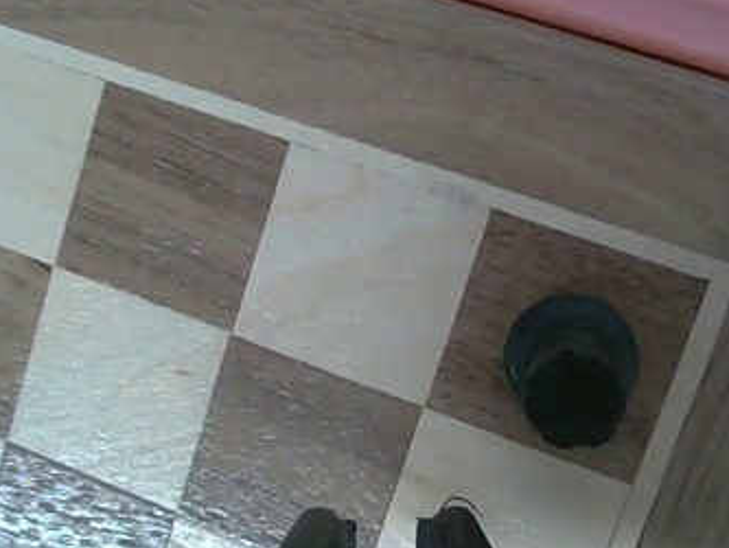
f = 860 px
By my estimate, the surface at (215, 408) is 13.0 cm from the camera.
The surface at (331, 235) sits 12.4 cm from the camera.
The surface at (27, 544) has a depth from the camera of 13.9 cm.
The z-distance from the camera to the surface at (204, 147) is 12.7 cm.
In camera coordinates, the surface at (506, 340) has a depth of 11.6 cm.
The camera sees the surface at (53, 123) at a depth of 13.2 cm.
